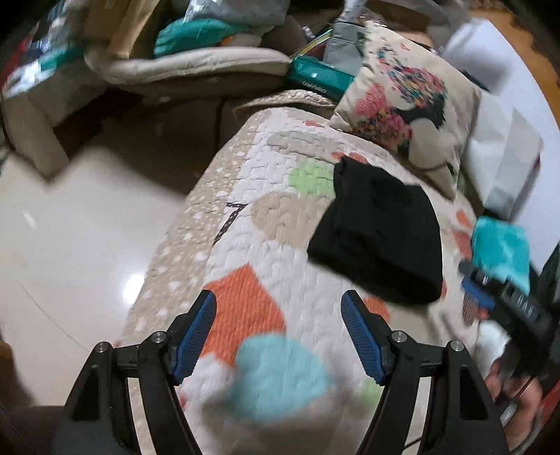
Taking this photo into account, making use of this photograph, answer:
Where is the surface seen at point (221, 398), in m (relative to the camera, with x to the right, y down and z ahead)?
(-0.048, 0.133, 0.135)

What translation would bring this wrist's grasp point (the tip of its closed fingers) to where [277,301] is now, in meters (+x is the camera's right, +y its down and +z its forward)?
(-0.001, 0.027, 0.065)

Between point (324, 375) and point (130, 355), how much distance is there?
0.549ft

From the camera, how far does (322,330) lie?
0.627 ft

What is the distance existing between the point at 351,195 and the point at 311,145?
0.169 metres

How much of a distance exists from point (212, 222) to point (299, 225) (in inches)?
3.97

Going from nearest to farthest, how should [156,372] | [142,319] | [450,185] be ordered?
[156,372]
[142,319]
[450,185]

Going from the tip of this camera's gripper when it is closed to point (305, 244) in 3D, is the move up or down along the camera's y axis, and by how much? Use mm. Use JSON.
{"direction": "up", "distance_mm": 25}

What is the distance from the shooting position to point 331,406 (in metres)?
0.149

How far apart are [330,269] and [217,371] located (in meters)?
0.155

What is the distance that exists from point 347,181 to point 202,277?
18.9 centimetres

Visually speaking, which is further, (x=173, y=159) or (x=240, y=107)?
(x=173, y=159)

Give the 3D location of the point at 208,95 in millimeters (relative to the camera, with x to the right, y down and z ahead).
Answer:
(-166, -330, 410)

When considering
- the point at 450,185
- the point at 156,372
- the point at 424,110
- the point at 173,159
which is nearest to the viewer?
the point at 156,372

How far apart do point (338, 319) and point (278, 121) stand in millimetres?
360

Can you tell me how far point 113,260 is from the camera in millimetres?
466

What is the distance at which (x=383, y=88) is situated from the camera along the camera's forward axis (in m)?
0.343

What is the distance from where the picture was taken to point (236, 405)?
0.439 feet

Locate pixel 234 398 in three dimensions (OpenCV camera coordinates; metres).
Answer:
(-0.037, 0.133, 0.137)

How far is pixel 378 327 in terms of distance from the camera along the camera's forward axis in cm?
8.0

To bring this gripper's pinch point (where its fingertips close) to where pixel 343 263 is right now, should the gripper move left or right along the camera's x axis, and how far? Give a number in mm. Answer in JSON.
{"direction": "right", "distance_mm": 66}

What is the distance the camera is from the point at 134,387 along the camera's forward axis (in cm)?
12.8

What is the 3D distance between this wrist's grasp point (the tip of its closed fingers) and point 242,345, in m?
0.076

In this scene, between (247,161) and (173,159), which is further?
(173,159)

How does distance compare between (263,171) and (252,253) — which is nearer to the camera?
(252,253)

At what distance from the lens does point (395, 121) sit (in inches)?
14.39

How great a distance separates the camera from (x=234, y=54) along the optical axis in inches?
13.50
